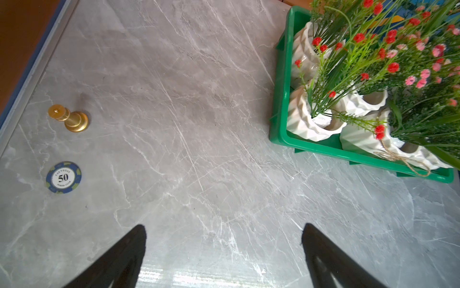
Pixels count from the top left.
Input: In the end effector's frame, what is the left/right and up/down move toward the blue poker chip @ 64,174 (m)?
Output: 0.223 m left / 0.051 m down.
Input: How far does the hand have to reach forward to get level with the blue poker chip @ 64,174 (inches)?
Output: 4.7 in.
